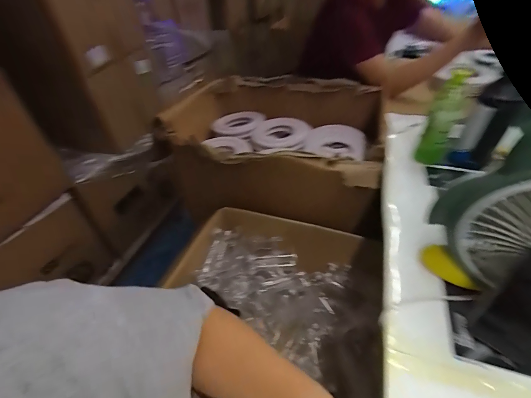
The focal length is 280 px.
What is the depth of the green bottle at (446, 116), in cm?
60.5
